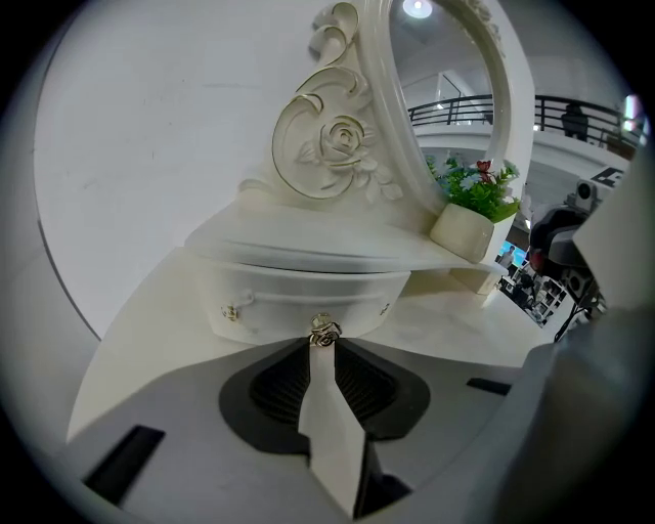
closer one? the spot at (299,124) / the spot at (193,232)
the spot at (193,232)
Depth-wise, the spot at (239,329) or the spot at (256,165): which comes first?
the spot at (239,329)
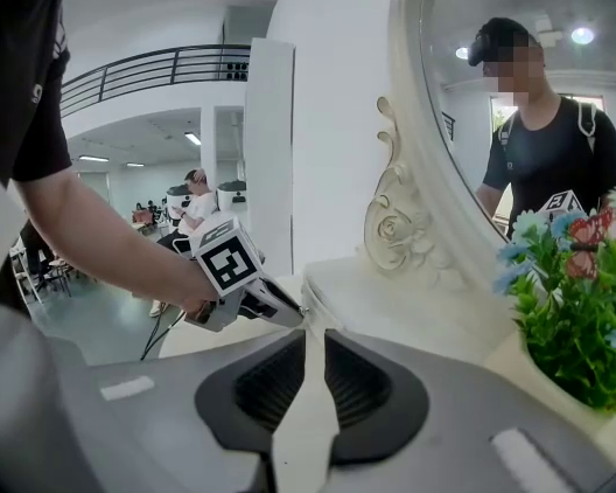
closer one? the spot at (406,202) / the spot at (314,391)
the spot at (314,391)
Depth-wise, the spot at (460,221) or the spot at (358,231): which comes first?
the spot at (460,221)
